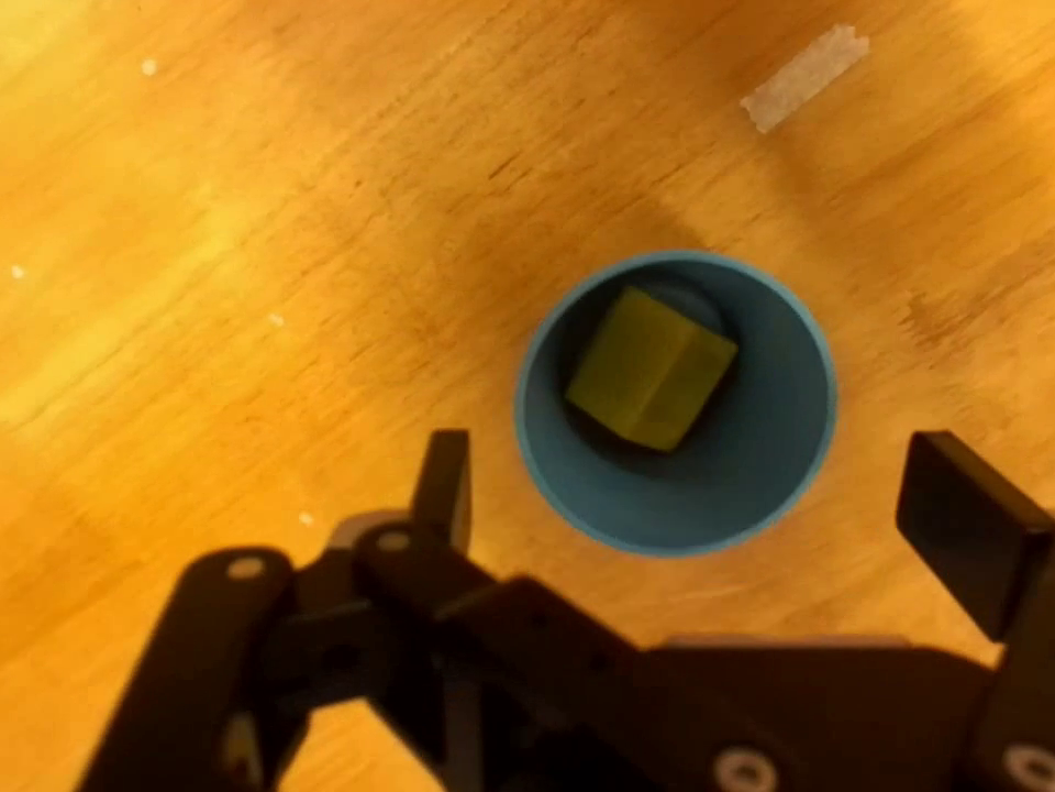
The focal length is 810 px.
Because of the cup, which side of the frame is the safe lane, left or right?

Left

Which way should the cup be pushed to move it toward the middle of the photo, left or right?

Left

